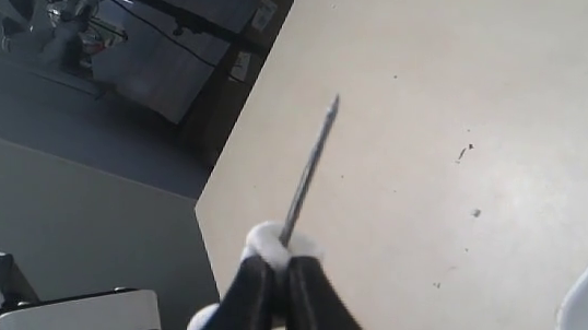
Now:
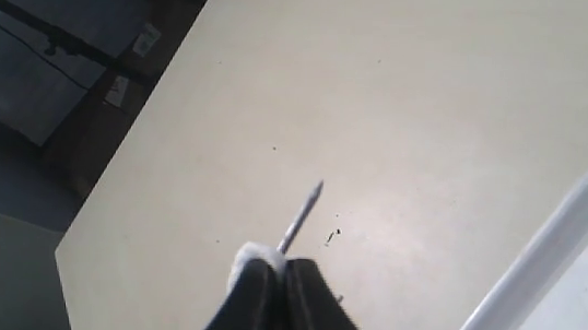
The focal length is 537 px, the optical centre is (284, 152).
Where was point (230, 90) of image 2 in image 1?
[346, 30]
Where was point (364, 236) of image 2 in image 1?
[500, 146]
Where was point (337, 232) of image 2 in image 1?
[469, 147]
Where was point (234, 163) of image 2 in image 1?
[354, 100]
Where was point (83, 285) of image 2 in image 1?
[220, 235]
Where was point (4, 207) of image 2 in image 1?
[150, 179]
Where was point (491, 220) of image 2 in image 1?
out of view
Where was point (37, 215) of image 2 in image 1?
[179, 187]
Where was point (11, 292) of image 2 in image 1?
[162, 257]
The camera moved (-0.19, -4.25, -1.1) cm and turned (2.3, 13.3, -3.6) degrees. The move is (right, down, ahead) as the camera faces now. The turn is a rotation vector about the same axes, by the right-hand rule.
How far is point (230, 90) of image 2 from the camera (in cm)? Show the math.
Same point in image 1: (346, 30)
Lens distortion: small
With the camera's turn undone = (346, 30) rotated by (-2.3, -13.3, 3.6) degrees = (228, 53)
Disparity in y = 53 − 90 = -37 px
Pixels from centre = 53 − 152 = -99 px
Depth = (focal length × move down − pixels from centre × move ahead) / disparity = (537 × (-4.25) − (-99) × (-1.1)) / (-37) = (-2282.25 − 108.9) / (-37) = -2391.15 / (-37) = 64.6 cm
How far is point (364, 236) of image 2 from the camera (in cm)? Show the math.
Same point in image 1: (500, 146)
Lens distortion: small
With the camera's turn undone = (500, 146) rotated by (-2.3, -13.3, 3.6) degrees = (365, 176)
Disparity in y = 176 − 236 = -60 px
Pixels from centre = 176 − 152 = 24 px
Depth = (focal length × move down − pixels from centre × move ahead) / disparity = (537 × (-4.25) − 24 × (-1.1)) / (-60) = (-2282.25 − (-26.4)) / (-60) = -2255.85 / (-60) = 37.6 cm
